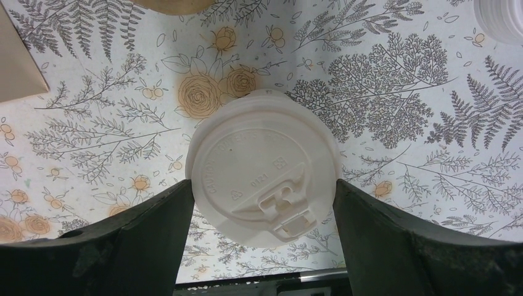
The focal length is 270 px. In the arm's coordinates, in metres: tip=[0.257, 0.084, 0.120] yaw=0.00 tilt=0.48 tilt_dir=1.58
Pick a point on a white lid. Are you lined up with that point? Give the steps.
White lid: pixel (264, 166)
Where the gripper would land: (262, 183)
Offset right in the image ~ 0.002 m
Offset up in the image ~ 0.014 m
Image right, in the arm's axes = (cos(yaw), sin(yaw)) = (cos(0.00), sin(0.00)) = (1.000, 0.000)
Image up, in the arm's axes = (-sin(yaw), cos(yaw)) = (0.000, 1.000)
Move = offset right * image right + offset up * image up = 0.002 * (1.000, 0.000) + 0.014 * (0.000, 1.000) = (0.002, 0.014) m
Target = tip + move = (0.257, 0.084) + (0.002, 0.014) = (0.259, 0.098) m
Distance to move = sqrt(0.002**2 + 0.014**2) = 0.014 m
Lined up (within 0.02 m)? 0.014 < 0.02, so yes
